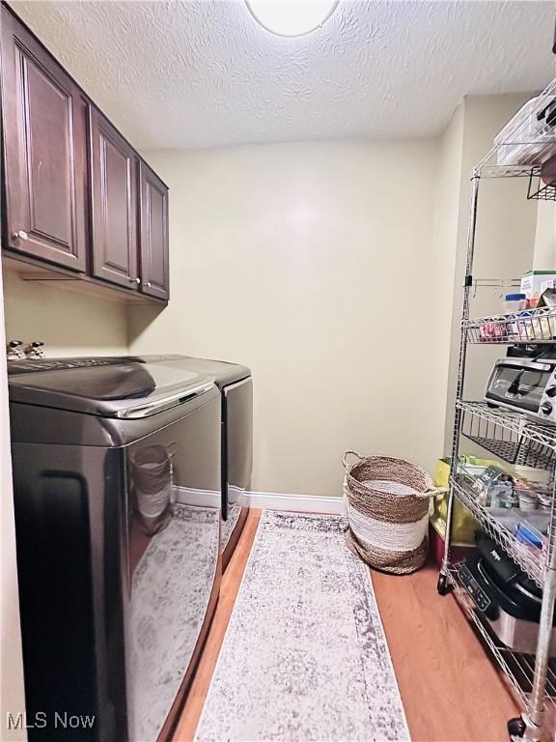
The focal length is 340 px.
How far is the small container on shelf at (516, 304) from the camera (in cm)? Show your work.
Opposite edges: (503, 303), (526, 303)
Physical span: about 8.6 cm
Apparent span = 526 - 503 = 23 px
Depth = focal length * physical span / apparent span = 340 * 8.6 / 23 = 127.1 cm
